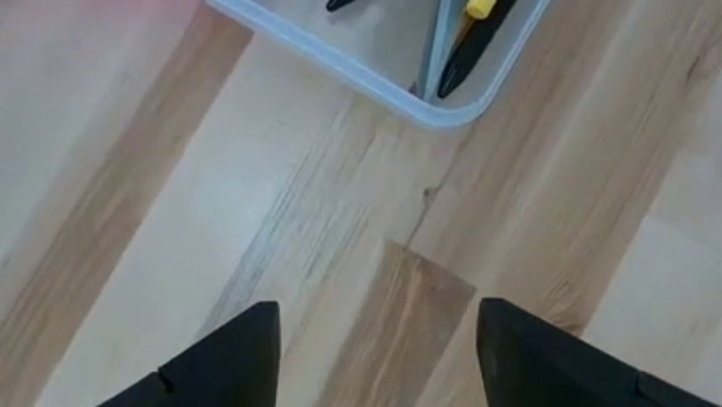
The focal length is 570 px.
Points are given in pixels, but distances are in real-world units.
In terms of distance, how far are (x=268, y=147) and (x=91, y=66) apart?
84 millimetres

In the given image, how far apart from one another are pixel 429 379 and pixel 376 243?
0.057 meters

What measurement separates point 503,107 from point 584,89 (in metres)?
0.034

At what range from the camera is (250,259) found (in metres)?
0.228

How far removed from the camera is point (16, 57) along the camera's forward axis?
0.786 feet

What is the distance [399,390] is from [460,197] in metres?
0.080

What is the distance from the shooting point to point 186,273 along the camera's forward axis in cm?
22.7

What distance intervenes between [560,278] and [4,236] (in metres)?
0.227

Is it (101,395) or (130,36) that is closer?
(101,395)

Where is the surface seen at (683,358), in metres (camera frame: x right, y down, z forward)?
(0.125, 0.060, 0.225)

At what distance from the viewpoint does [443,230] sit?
0.757 feet

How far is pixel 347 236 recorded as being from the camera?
0.230m

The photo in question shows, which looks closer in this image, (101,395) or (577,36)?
(101,395)

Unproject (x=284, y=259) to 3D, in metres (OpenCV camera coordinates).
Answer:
(-0.031, 0.023, 0.229)

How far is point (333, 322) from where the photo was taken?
0.739 feet

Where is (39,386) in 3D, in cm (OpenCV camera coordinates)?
(-13.0, 7.4, 22.0)

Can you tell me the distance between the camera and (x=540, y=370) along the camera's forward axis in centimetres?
8.1

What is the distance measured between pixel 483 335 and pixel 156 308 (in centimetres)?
16.2

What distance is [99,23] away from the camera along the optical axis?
0.794ft

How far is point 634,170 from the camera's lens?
0.771 feet
